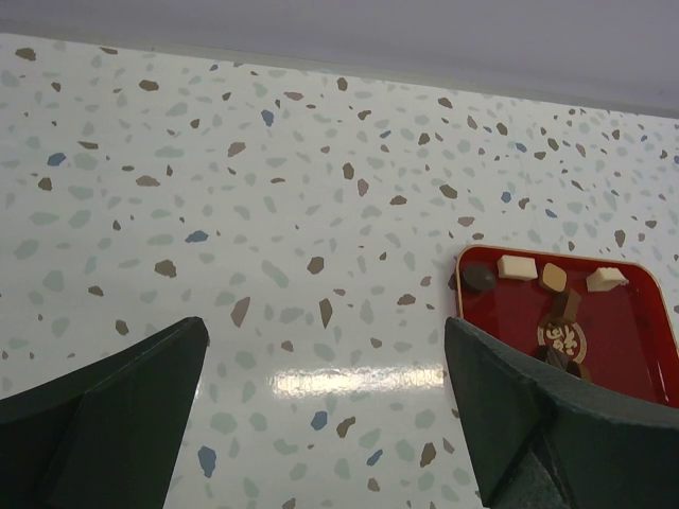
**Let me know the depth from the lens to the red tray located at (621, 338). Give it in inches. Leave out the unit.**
17

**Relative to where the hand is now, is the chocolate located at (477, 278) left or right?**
right

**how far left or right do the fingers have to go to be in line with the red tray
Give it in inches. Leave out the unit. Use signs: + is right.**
+12

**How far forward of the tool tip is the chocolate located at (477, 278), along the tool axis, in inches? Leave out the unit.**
7

